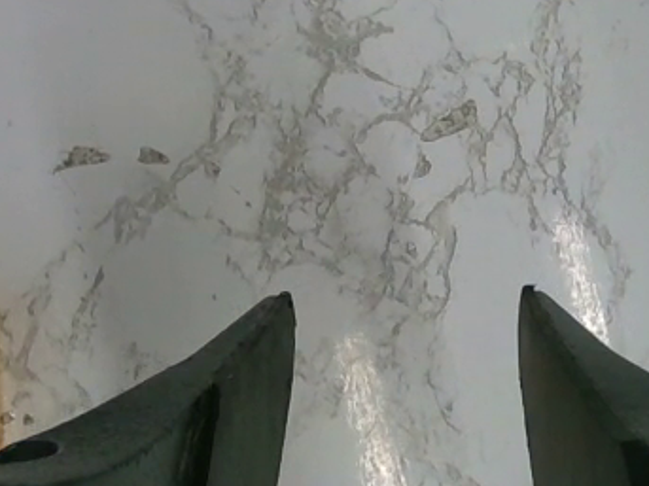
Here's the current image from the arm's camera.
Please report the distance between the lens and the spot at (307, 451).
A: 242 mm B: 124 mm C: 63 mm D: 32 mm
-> A
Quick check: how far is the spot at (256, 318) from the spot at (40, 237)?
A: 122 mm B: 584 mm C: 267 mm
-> A
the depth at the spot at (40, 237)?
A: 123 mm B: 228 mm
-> B
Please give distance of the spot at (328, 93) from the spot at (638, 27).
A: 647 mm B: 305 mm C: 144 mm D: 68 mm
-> C
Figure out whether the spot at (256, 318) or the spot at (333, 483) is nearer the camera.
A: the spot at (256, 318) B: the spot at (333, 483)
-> A
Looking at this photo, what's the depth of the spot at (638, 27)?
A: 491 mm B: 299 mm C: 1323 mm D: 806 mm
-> B
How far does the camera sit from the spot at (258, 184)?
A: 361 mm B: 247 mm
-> B
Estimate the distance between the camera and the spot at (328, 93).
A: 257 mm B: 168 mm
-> A
